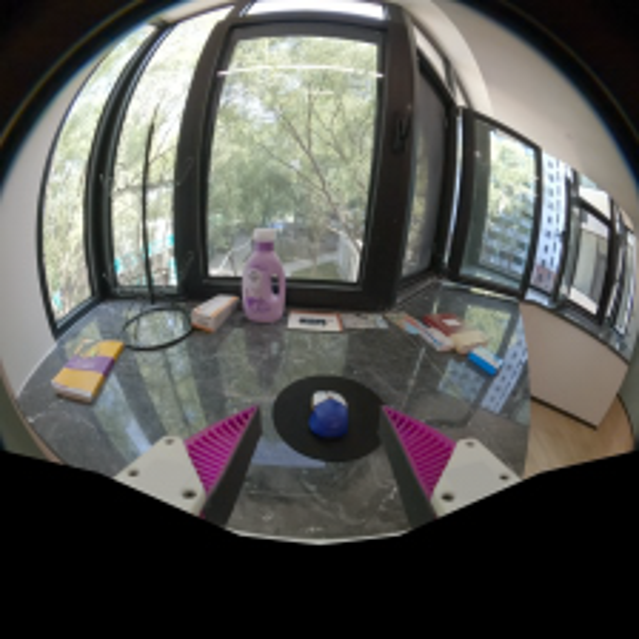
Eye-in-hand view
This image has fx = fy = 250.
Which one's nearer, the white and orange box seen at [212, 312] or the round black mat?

It looks like the round black mat is nearer.

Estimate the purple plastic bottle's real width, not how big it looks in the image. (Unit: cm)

11.4 centimeters

